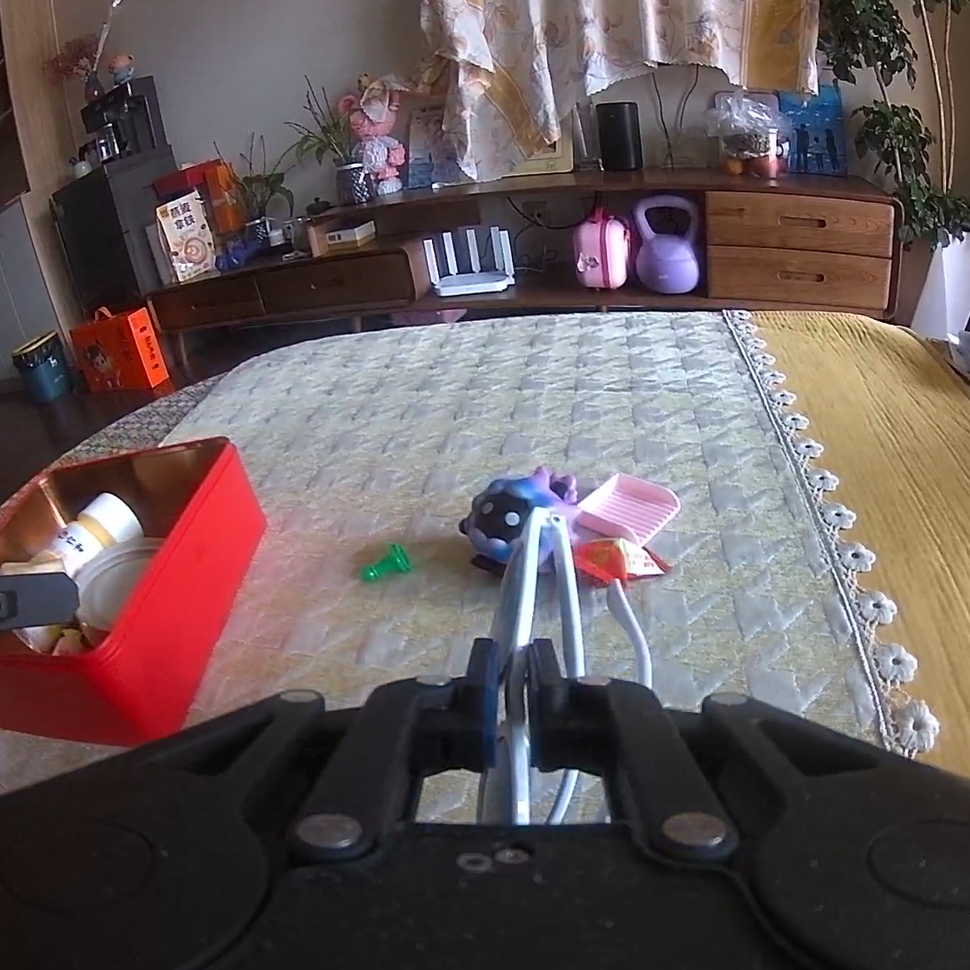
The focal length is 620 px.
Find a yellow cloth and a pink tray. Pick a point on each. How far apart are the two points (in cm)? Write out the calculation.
Yellow cloth: at (903, 455), depth ≈ 34.6 cm
Pink tray: at (631, 508), depth ≈ 33.4 cm
Offset across the image ≈ 19.3 cm
Depth offset = 34.6 − 33.4 = 1.2 cm
Total distance = √(offset across the image² + depth offset²) = √(19.3² + 1.2²) = 19.3 cm
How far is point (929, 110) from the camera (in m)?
1.111
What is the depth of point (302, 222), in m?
1.712
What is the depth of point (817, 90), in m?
1.176
